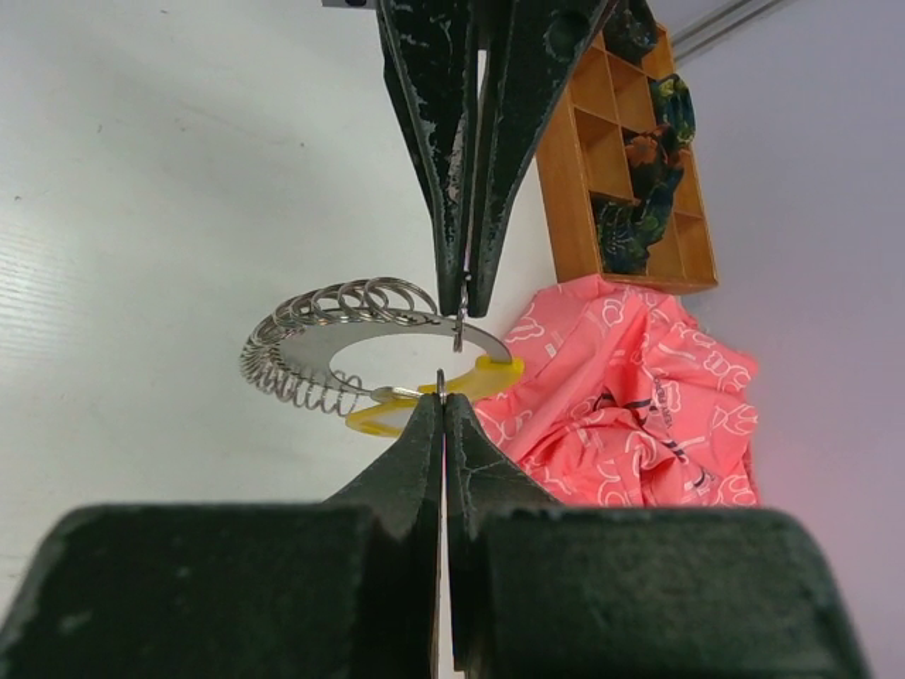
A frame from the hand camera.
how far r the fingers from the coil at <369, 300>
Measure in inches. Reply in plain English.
Distance from the claw tips to the coil at <369, 300> is estimated at 1.5 inches.
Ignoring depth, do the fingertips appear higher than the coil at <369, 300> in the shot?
No.
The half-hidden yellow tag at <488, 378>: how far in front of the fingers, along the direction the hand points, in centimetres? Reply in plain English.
The approach-axis offset between the TCP and the half-hidden yellow tag at <488, 378> is 3.2 centimetres.
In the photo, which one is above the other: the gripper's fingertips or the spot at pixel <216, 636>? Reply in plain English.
The gripper's fingertips appear above the spot at pixel <216, 636> in the photo.
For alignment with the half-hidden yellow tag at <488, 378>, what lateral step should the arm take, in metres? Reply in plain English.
The lateral offset of the half-hidden yellow tag at <488, 378> from the gripper fingertips is 0.015 metres to the right.
